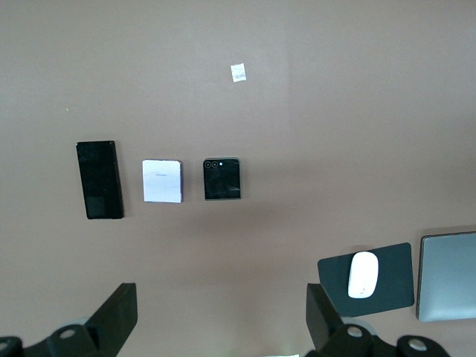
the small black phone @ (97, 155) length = 156 millimeters
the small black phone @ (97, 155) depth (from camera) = 555 millimeters
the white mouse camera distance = 616 millimeters
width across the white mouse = 61 millimeters
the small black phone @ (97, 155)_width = 73 millimeters
